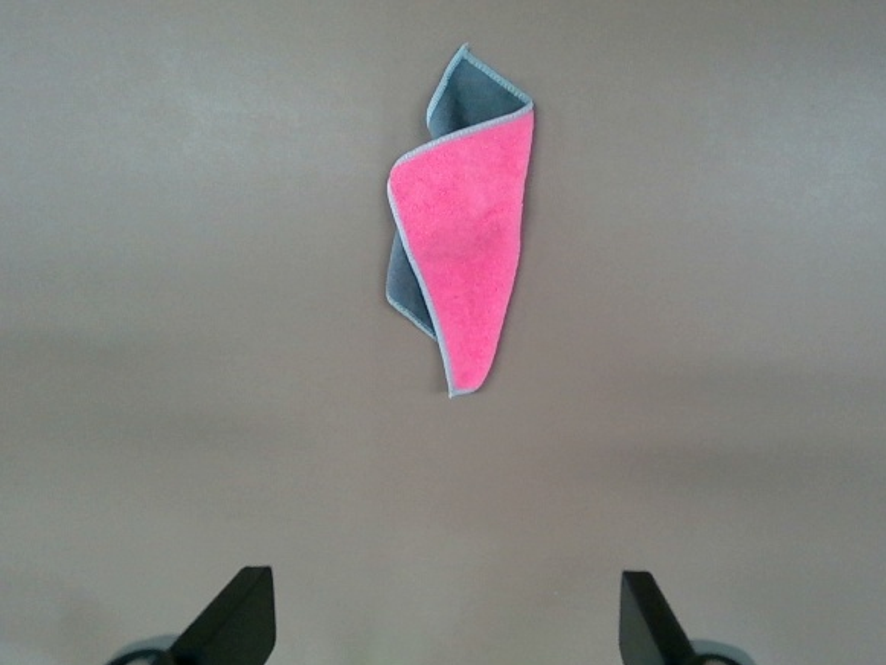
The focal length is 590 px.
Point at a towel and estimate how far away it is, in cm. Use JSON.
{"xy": [455, 189], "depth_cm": 53.0}
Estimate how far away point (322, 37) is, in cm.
51.8
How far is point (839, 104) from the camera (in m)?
0.523
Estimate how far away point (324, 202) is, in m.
0.554
